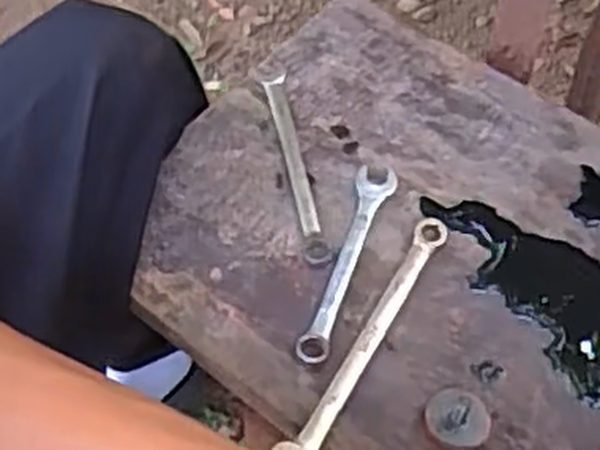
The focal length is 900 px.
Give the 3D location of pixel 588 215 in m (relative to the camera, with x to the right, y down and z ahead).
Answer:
(0.180, -0.007, 0.568)

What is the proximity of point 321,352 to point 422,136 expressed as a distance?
0.170 meters

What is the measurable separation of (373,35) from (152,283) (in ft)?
0.804

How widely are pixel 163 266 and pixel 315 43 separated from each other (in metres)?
0.204

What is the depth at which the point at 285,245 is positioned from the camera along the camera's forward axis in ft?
1.810

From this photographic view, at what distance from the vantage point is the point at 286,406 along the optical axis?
50.0cm

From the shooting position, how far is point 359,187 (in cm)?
57.3

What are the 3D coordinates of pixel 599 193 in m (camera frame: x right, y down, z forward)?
(0.190, -0.021, 0.577)

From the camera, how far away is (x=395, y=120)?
1.989ft

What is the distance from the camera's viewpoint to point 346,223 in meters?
0.558

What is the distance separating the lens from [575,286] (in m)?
0.541

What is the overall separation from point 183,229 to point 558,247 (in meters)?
0.230

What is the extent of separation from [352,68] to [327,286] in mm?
177

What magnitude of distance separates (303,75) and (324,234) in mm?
133

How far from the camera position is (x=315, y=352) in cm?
51.2

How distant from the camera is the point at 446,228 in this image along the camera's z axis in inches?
21.88

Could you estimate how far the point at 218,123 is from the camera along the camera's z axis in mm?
602

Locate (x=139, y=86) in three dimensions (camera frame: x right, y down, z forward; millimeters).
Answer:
(-87, -76, 486)
